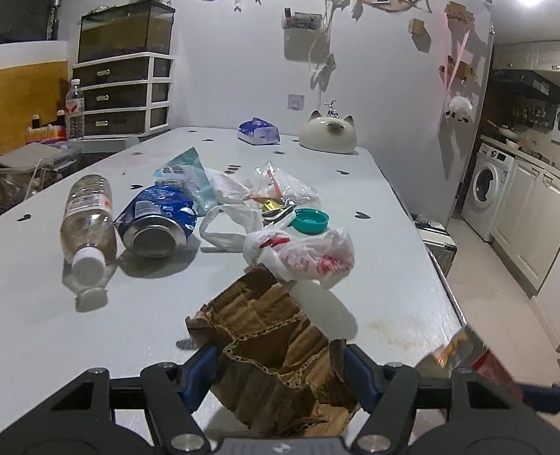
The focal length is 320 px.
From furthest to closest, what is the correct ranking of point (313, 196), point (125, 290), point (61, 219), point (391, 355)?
point (313, 196)
point (61, 219)
point (125, 290)
point (391, 355)

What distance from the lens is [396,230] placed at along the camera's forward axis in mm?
464

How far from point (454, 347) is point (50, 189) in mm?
676

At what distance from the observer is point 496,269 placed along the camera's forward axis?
6.558 ft

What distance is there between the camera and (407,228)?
478mm

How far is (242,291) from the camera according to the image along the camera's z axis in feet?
0.564

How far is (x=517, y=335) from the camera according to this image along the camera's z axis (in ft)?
4.399

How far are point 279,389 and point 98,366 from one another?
0.498ft

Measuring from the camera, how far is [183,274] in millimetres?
303

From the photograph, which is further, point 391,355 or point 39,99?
point 39,99

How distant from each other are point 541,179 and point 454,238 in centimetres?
93.9

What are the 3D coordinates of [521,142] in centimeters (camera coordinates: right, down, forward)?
(234.9, -96.2, 237.4)

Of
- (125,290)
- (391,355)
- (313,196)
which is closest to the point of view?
(391,355)

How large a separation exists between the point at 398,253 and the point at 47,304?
0.412 m

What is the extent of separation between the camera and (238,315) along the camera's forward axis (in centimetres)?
16.3

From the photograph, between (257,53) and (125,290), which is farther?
(257,53)

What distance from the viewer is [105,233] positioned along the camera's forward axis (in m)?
0.282

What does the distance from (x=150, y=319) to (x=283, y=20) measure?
3.368 ft

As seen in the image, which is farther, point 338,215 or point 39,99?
point 39,99

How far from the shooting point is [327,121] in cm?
89.2

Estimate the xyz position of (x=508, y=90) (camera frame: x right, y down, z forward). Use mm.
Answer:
(2369, -1574, 2460)

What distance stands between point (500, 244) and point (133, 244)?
2728 millimetres

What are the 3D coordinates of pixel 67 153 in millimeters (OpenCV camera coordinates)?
(-649, -256, 798)
